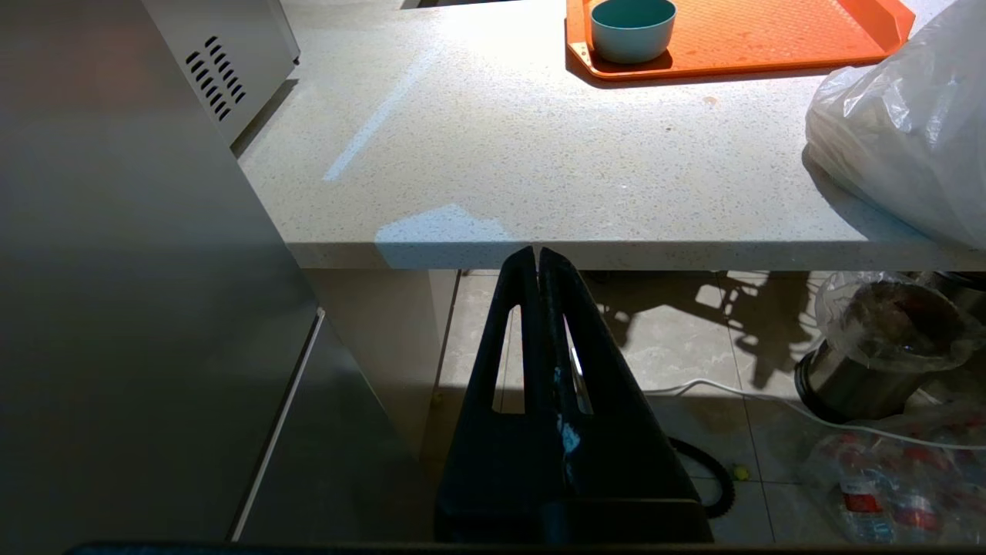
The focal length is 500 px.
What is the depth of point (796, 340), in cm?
125.6
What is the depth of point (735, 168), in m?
0.503
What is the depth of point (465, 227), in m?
0.486
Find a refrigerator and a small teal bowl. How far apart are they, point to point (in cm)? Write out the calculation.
Refrigerator: pixel (196, 430), depth ≈ 31.5 cm
Small teal bowl: pixel (638, 37), depth ≈ 61.9 cm
Gap in the image plane ≈ 54.5 cm
Depth gap = 61.9 − 31.5 = 30.4 cm
Total distance = √(gap in the image plane² + depth gap²) = √(54.5² + 30.4²) = 62.4 cm
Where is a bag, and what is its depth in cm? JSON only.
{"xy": [895, 132], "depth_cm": 39.2}
